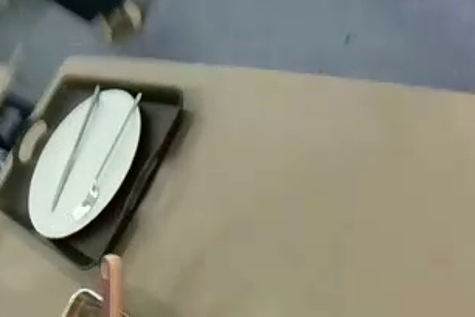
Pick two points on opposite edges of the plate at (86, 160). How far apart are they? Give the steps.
Real span ≈ 25.7 cm
Edges: (40, 233), (128, 93)
Apparent span = √((128 − 40)² + (233 − 93)²) = 165 px
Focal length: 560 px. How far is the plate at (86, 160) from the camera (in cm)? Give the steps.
Distance = focal length × real span ÷ apparent span = 560 × 25.7 ÷ 165 = 87.2 cm
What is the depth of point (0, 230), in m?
1.007
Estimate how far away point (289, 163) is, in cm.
61.9
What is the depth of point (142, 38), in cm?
282.4
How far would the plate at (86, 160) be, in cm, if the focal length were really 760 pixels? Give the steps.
Distance = focal length × real span ÷ apparent span = 760 × 25.7 ÷ 165 = 118.4 cm
